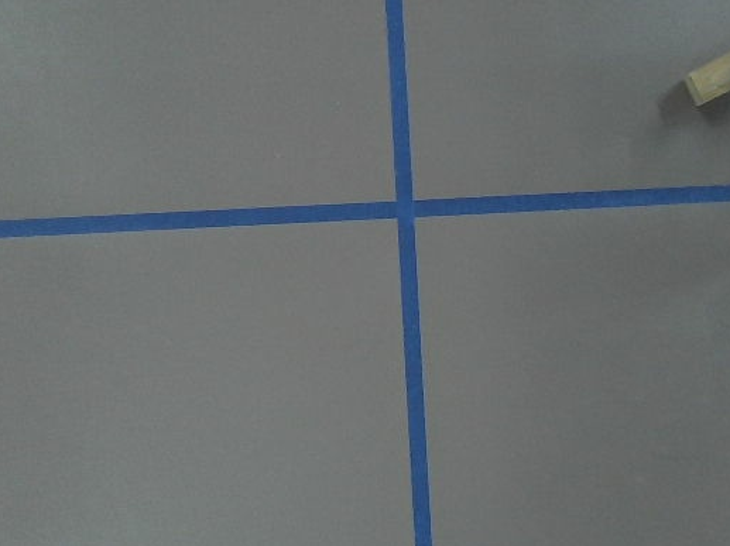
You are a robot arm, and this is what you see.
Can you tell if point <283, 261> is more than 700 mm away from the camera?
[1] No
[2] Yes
[1] No
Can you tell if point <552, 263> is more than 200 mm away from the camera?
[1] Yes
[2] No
[1] Yes
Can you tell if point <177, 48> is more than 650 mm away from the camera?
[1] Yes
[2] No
[2] No
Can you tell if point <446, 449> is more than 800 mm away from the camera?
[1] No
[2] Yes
[1] No
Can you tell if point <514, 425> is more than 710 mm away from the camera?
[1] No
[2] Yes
[1] No
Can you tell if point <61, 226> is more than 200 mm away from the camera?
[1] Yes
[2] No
[1] Yes
